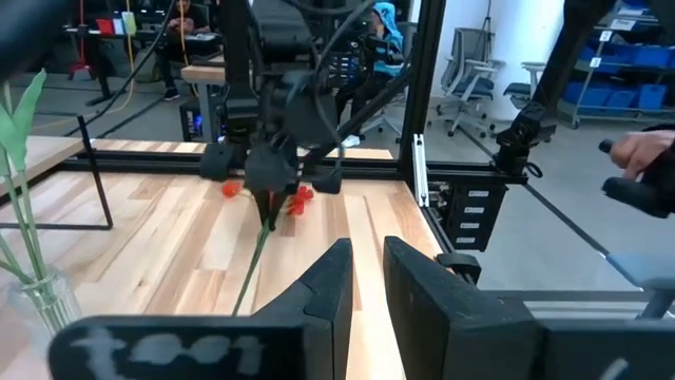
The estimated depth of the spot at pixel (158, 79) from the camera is 4.27m.
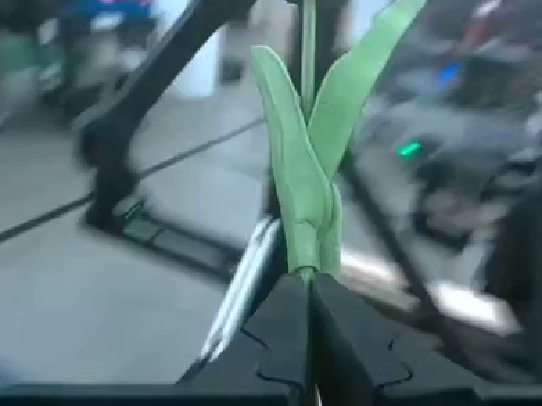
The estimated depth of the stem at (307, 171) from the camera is 0.12m.
